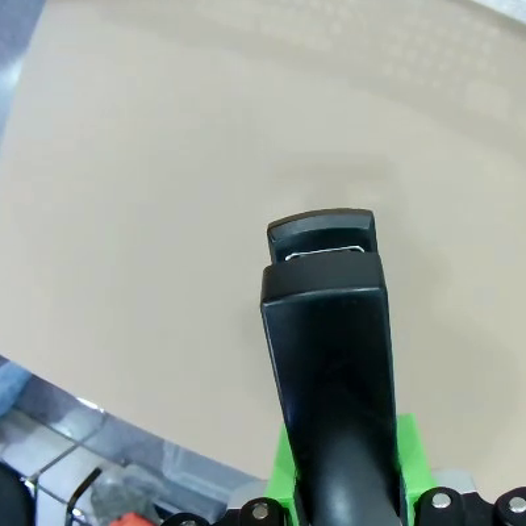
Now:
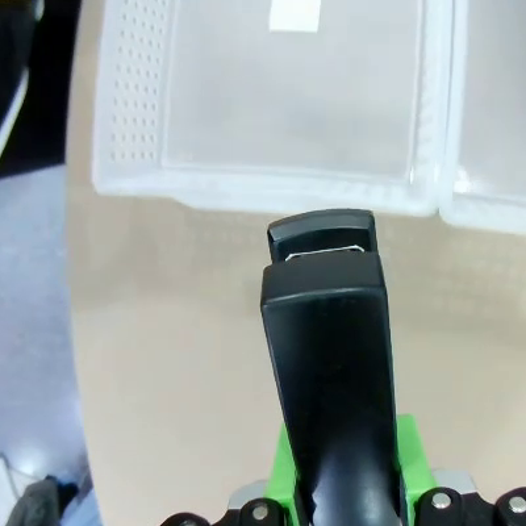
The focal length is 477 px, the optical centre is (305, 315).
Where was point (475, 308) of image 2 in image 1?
[424, 81]
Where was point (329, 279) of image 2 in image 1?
on the gripper
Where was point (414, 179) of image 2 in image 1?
out of view
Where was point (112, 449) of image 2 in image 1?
[14, 191]
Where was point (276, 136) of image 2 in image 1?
out of view
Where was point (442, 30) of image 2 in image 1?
out of view
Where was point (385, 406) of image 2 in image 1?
on the gripper
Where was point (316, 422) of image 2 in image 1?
on the gripper
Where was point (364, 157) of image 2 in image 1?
out of view
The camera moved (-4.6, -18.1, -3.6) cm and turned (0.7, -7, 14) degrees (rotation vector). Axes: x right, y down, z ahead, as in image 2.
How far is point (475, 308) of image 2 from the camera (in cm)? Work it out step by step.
Same point in image 1: (424, 81)
Lens distortion: too large to triangulate
Depth: about 33.9 cm
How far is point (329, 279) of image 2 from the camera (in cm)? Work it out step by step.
Same point in image 1: it moves with the camera, so can't triangulate
Depth: about 10.7 cm
